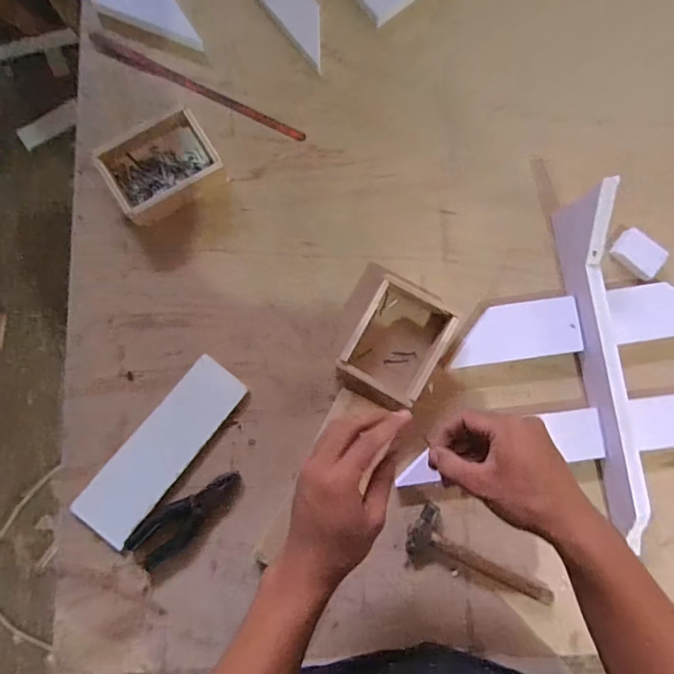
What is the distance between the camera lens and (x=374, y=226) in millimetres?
598

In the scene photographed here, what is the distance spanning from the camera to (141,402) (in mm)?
553

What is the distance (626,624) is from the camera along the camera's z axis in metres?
0.32

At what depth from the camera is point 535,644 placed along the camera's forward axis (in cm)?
54.1

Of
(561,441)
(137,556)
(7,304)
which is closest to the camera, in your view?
(137,556)

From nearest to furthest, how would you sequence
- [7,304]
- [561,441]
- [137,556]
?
[137,556] < [561,441] < [7,304]

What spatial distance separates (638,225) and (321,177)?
0.44 meters

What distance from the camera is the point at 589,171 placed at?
2.006 feet

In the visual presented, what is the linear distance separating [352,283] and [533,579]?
42.5 centimetres

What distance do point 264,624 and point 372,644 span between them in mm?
259

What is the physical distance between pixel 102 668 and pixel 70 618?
7.2 cm

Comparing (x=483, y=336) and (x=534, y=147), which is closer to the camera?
(x=483, y=336)

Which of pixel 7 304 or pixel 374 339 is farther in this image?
pixel 7 304

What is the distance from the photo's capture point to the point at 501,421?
0.38m

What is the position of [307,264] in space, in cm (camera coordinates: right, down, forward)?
(-3.7, -9.3, 57.6)

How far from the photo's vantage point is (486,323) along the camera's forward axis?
22.57 inches

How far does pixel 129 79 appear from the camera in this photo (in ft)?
1.93

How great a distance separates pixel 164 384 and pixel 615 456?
55.7 centimetres

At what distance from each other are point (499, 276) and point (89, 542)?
604 mm

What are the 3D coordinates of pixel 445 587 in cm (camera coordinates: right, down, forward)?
(13.3, 30.6, 55.3)

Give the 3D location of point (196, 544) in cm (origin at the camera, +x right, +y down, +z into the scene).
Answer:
(-17.0, 25.1, 54.5)

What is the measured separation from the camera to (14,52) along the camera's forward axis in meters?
1.28
